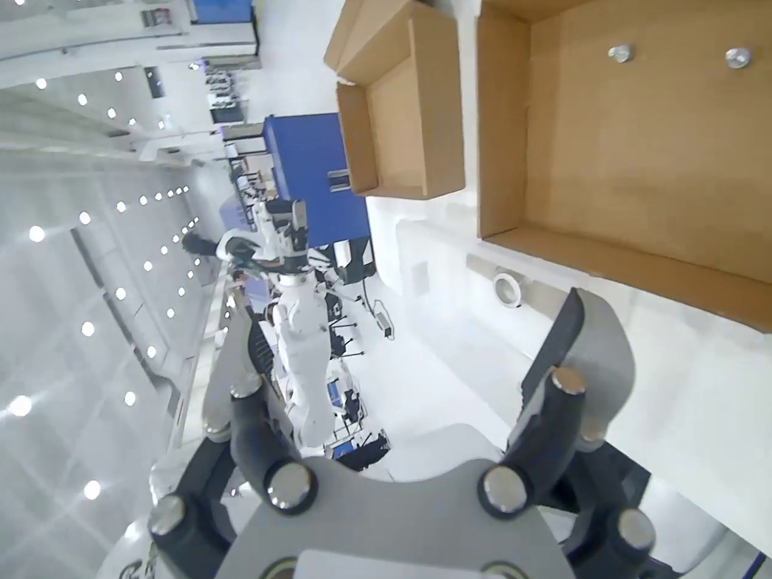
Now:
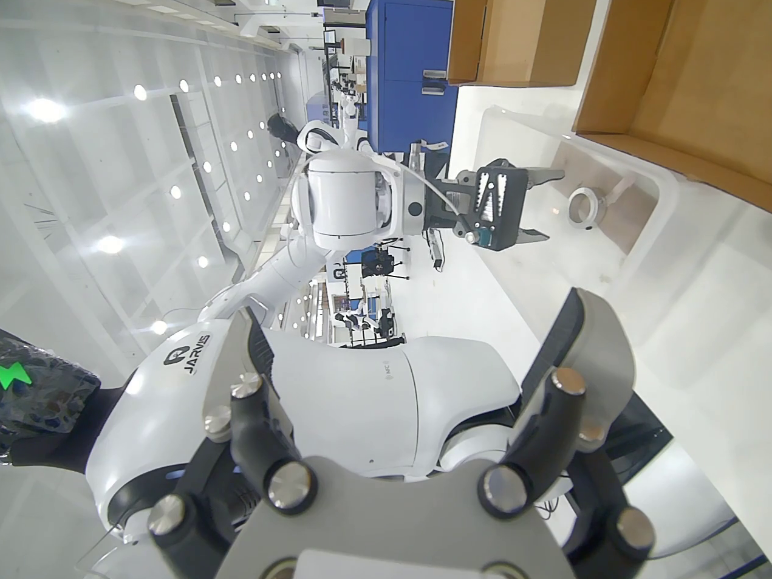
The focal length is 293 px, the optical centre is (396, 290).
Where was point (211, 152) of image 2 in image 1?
[123, 277]
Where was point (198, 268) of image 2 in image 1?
[125, 408]
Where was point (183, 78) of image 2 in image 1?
[83, 211]
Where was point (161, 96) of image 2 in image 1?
[61, 233]
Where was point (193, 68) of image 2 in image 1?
[93, 199]
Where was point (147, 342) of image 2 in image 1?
[82, 515]
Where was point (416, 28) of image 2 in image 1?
[310, 140]
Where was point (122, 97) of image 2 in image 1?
[16, 243]
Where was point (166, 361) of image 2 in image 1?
out of view
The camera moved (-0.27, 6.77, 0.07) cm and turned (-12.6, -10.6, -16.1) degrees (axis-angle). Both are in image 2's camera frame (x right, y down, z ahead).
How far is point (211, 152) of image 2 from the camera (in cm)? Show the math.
Same point in image 1: (123, 277)
Lens distortion: too large to triangulate
Depth by eye ≈ 546.0 cm
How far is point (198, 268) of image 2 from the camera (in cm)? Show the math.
Same point in image 1: (125, 408)
Lens distortion: too large to triangulate
Depth by eye ≈ 517.2 cm
